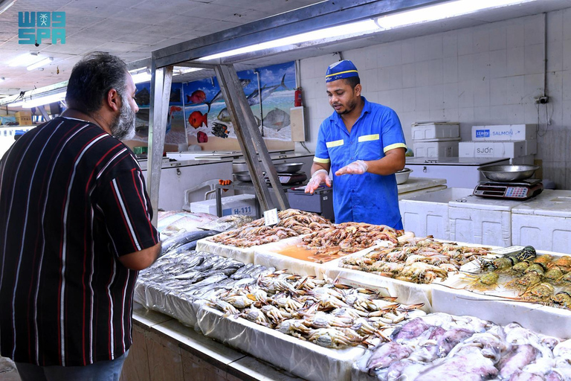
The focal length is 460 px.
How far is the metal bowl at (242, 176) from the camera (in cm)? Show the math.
Endpoints: (233, 176), (251, 177)
Physical size ≈ 22.0 cm
Size in pixels = √((251 − 233)² + (177 − 176)²) = 18 px
Depth = focal length × physical size ÷ size in pixels = 460 × 22.0 ÷ 18 = 562.2 cm
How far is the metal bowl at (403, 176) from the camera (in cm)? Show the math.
Endpoints: (395, 173), (410, 173)
Physical size ≈ 18.1 cm
Size in pixels = 410 − 395 = 15 px
Depth = focal length × physical size ÷ size in pixels = 460 × 18.1 ÷ 15 = 555.1 cm
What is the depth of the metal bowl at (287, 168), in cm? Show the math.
Endpoints: (274, 167), (302, 166)
Physical size ≈ 35.0 cm
Size in pixels = √((302 − 274)² + (167 − 166)²) = 28 px
Depth = focal length × physical size ÷ size in pixels = 460 × 35.0 ÷ 28 = 575.0 cm
